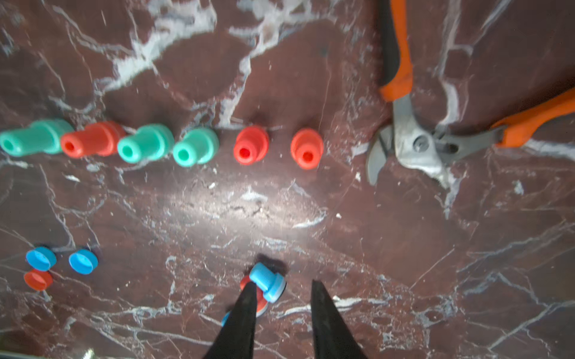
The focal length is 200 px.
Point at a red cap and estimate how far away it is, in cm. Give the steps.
Location: (100, 136)
Edge pixels: (91, 124), (94, 154)
Apparent size = √((94 - 91)² + (154 - 124)²) = 30 px
Real size ≈ 2.2 cm
Depth = focal length · real size / apparent size = 200 · 2.2 / 30 = 14.7 cm
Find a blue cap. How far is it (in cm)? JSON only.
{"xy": [82, 261], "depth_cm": 23.2}
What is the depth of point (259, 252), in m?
0.216
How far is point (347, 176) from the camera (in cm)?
18.2
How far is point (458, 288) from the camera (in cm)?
21.5
